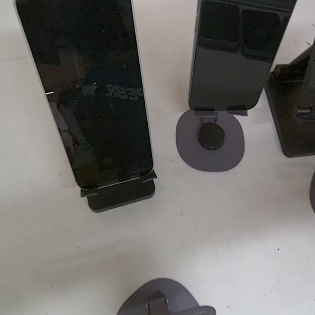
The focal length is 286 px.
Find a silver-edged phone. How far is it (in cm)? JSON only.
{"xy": [87, 81], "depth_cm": 20.7}
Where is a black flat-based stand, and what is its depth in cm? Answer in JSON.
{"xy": [121, 198], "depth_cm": 29.4}
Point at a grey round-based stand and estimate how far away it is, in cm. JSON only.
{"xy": [209, 140], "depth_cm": 33.2}
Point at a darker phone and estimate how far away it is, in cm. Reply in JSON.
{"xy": [251, 19], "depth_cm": 21.2}
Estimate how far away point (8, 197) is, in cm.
28.8
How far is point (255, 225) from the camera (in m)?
0.31
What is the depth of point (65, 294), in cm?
26.5
